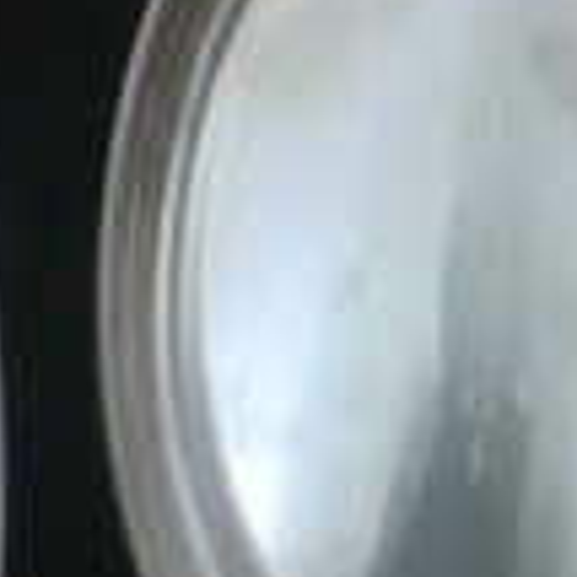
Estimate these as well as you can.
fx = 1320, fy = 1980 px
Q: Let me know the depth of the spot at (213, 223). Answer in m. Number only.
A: 0.294
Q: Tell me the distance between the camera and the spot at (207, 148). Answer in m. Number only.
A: 0.295
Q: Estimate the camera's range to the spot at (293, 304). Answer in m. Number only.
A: 0.292
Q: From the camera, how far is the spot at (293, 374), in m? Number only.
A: 0.291
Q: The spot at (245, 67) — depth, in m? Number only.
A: 0.295
